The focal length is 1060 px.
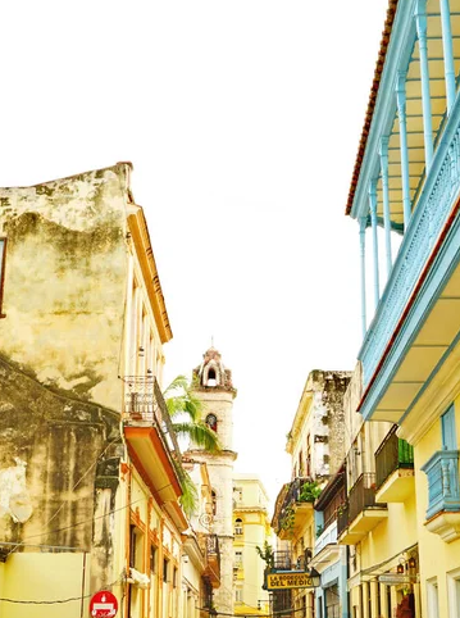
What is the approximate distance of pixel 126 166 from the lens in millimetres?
19305

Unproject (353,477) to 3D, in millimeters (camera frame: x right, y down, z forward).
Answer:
(2751, 3767, 23805)

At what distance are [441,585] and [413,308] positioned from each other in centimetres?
404

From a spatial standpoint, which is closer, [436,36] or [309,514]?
[436,36]

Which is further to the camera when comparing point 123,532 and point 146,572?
point 146,572

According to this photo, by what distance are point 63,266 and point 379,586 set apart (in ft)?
28.0

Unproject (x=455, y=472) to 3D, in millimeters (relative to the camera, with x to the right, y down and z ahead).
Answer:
(2326, 1684, 10982)

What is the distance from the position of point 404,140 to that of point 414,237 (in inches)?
80.7

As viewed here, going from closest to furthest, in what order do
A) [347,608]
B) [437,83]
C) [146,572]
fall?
[437,83], [146,572], [347,608]

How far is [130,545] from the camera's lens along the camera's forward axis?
1922cm

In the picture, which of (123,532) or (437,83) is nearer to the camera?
(437,83)

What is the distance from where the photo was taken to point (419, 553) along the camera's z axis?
45.0 feet

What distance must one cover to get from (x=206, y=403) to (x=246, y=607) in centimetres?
2418

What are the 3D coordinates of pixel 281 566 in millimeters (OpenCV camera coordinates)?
(2165, 10852, 45041)

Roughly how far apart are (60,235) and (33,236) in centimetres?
49

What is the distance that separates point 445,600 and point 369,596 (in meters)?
10.6

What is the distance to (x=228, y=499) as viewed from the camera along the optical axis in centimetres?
6197

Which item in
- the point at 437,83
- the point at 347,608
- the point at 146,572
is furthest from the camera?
the point at 347,608

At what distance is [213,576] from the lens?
53.1m

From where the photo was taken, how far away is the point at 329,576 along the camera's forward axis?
29.9 metres

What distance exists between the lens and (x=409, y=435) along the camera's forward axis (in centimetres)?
1361

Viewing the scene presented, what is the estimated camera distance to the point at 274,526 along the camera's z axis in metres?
49.7

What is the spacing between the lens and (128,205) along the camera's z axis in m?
19.1
